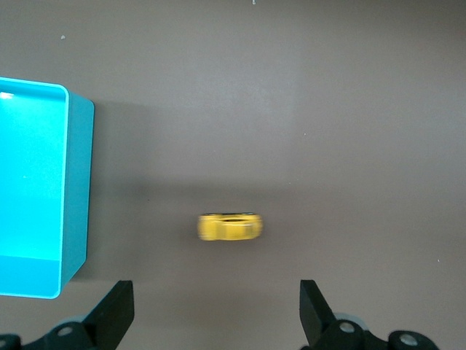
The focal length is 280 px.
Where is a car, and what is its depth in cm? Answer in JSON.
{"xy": [231, 227], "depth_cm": 47.3}
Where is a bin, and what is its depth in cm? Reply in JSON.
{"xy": [79, 189], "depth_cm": 45.4}
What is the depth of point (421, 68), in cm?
48.2
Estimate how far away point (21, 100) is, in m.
0.464
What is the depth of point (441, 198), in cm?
52.9
